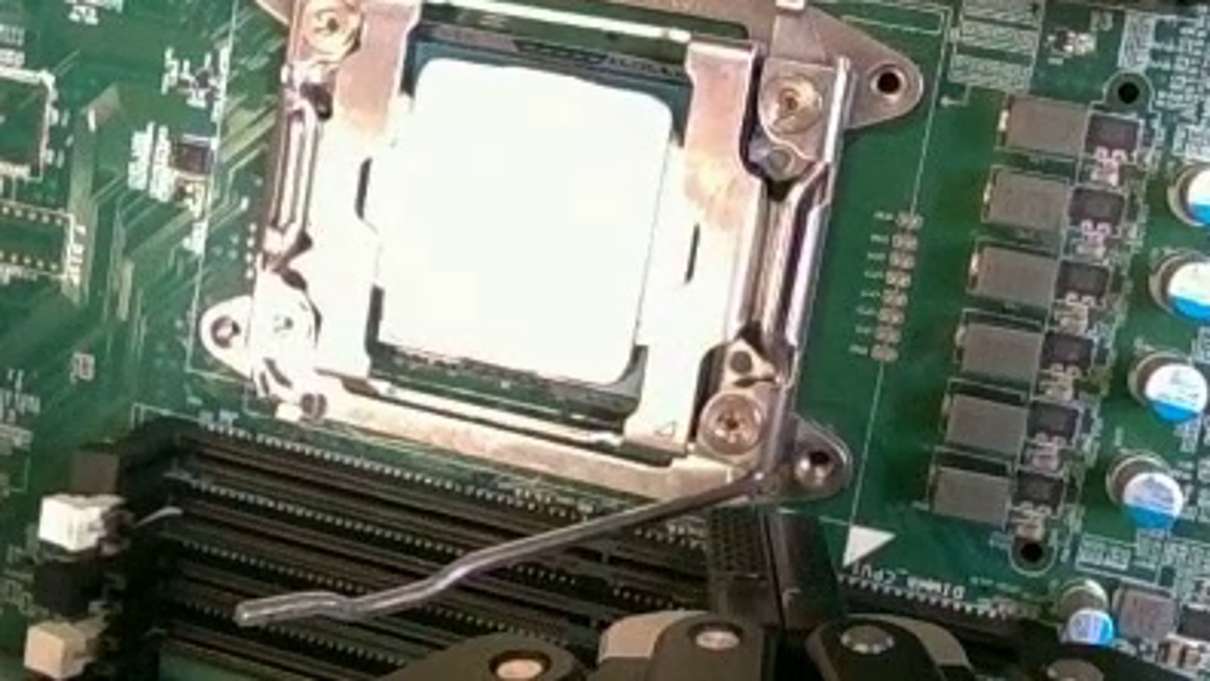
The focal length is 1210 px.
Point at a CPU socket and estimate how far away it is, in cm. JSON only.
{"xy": [554, 172], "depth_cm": 17.2}
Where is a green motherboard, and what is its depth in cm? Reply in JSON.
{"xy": [10, 166], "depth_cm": 19.6}
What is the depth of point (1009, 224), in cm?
16.2
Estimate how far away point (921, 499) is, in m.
0.174
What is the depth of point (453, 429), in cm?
18.4
